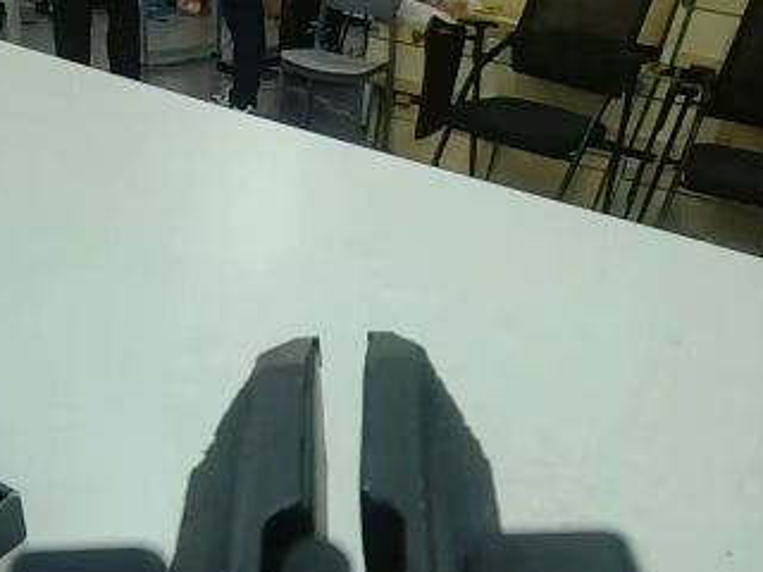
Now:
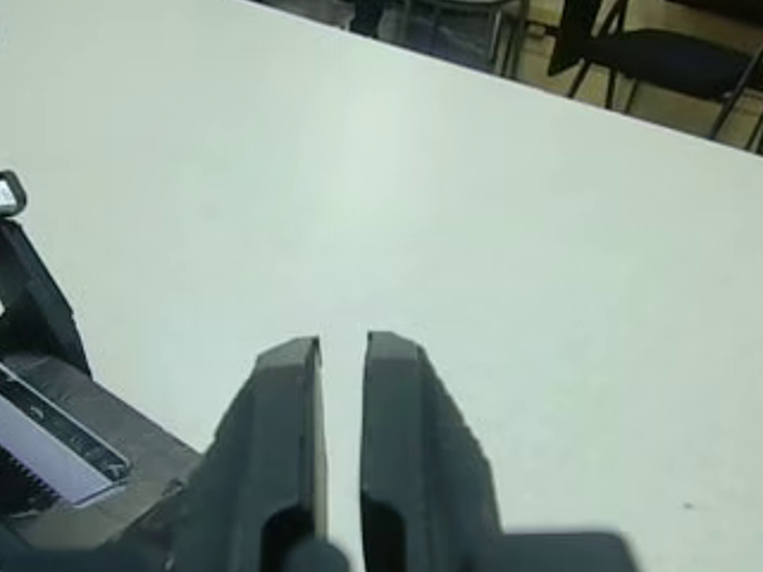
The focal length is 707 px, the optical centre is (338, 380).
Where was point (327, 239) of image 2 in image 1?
[191, 292]
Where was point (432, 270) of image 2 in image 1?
[289, 316]
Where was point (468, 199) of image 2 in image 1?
[323, 251]
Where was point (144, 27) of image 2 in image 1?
[11, 100]
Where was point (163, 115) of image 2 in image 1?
[30, 183]
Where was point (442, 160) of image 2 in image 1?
[300, 218]
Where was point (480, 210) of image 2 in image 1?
[334, 262]
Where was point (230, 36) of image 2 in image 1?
[98, 109]
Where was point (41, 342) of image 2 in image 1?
moved
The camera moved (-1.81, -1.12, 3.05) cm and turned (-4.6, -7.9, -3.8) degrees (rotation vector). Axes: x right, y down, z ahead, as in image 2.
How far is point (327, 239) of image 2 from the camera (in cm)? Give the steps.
Same point in image 1: (191, 292)
Lens distortion: small
Corrected for the turn = (191, 292) rotated by (4.6, 7.9, 3.8) degrees = (297, 229)
Shift in x = 297 - 327 = -30 px
Pixels from centre = 297 - 338 = -41 px
Depth = (focal length · move right - pixels from centre · move ahead) / shift = (707 · (-1.81) - (-41) · 3.05) / (-30) = (-1279.67 - (-125.05)) / (-30) = -1154.62 / (-30) = 38.5 cm
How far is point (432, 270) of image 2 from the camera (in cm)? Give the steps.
Same point in image 1: (289, 316)
Lens distortion: small
Corrected for the turn = (289, 316) rotated by (4.6, 7.9, 3.8) degrees = (393, 258)
Shift in x = 393 - 432 = -39 px
Pixels from centre = 393 - 338 = 55 px
Depth = (focal length · move right - pixels from centre · move ahead) / shift = (707 · (-1.81) - 55 · 3.05) / (-39) = (-1279.67 - 167.75) / (-39) = -1447.42 / (-39) = 37.1 cm
